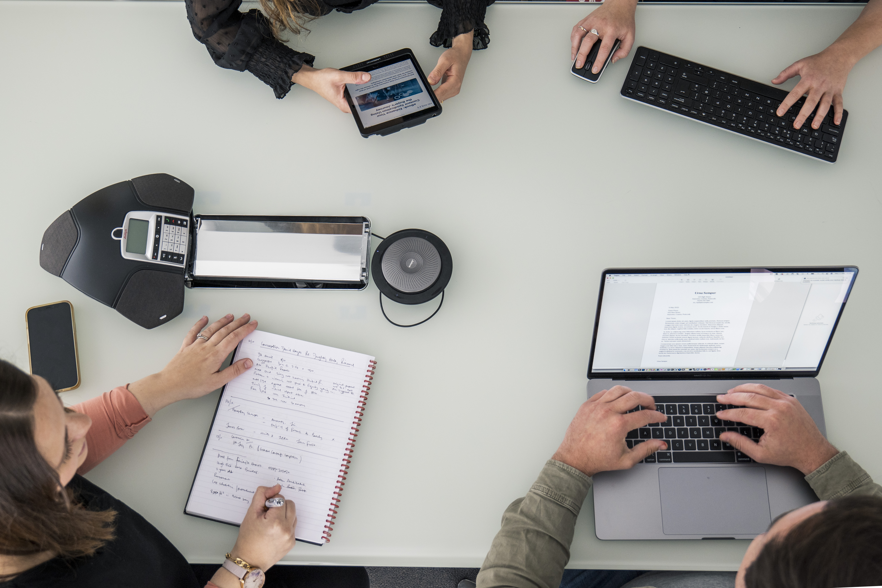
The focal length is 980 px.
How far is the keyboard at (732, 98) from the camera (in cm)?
168.2
